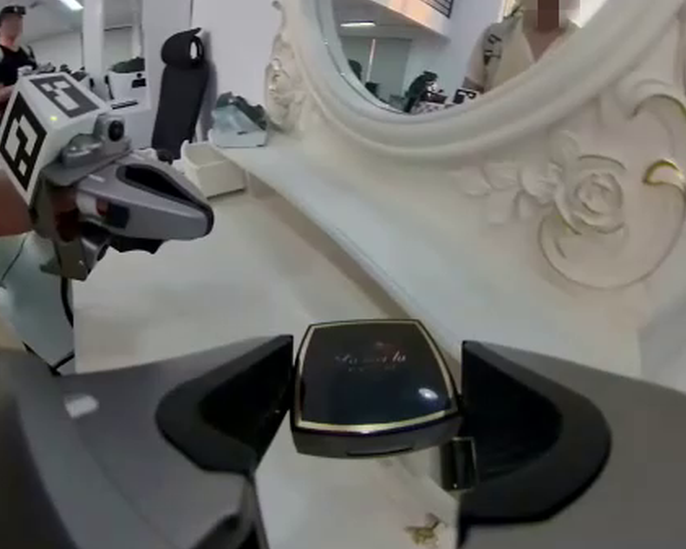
distance camera the spot at pixel (263, 341)
(in cm) Just the number. -> 10.9
Range to the spot at pixel (261, 223)? (in cm) Just the number. -> 38.1
Looking at this photo, is the compact at pixel (370, 382) or the spot at pixel (326, 140) farther from where the picture was taken? -> spot at pixel (326, 140)
depth check: the spot at pixel (548, 163) beyond the spot at pixel (525, 223)? Return a boolean. -> False
Does the gap between the lens and the spot at pixel (488, 302) exceed 10 centimetres? Return a boolean. -> True
What's the camera depth reading for the spot at pixel (501, 116)? (in cm) Just the number. -> 15.1
